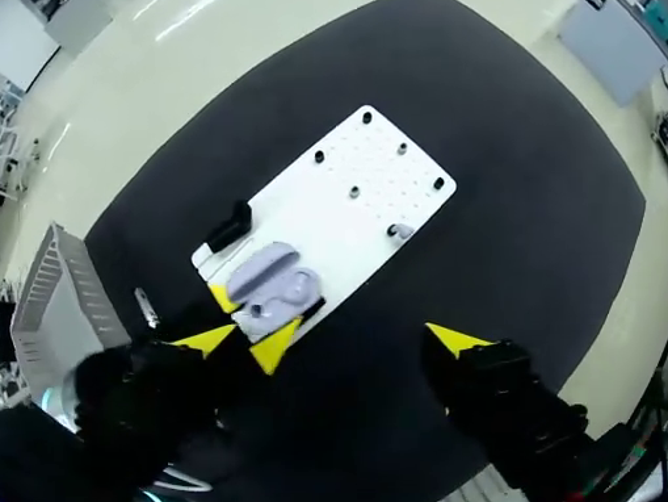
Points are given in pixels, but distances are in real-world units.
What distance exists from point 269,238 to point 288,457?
274 mm

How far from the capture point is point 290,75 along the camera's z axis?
1.131 feet

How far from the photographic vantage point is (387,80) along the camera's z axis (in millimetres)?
334

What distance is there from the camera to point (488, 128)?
317 millimetres

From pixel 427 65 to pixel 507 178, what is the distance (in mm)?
209

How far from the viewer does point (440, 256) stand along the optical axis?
0.297 metres

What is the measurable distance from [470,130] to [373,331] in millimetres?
287

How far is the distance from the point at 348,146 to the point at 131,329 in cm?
38.7

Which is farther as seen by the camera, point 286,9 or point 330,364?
point 286,9

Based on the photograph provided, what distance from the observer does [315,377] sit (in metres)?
0.286

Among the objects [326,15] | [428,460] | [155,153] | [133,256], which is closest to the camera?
[428,460]

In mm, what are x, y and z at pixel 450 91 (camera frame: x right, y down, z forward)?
(169, -228, 327)

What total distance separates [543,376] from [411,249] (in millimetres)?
265

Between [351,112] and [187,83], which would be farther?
[187,83]

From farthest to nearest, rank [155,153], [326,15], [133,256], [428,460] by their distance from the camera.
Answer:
[326,15], [155,153], [133,256], [428,460]

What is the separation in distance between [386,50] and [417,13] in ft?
0.484

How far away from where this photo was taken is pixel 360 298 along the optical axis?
296 mm

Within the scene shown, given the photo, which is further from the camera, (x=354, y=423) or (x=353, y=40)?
(x=353, y=40)

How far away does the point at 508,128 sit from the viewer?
1.034ft

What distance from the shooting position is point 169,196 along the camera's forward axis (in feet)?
1.080

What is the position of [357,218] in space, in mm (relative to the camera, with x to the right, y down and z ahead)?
(26, -35, 304)

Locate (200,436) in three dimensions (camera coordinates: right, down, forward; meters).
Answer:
(-0.180, 0.253, 0.280)

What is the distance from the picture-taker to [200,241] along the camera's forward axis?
0.317 metres
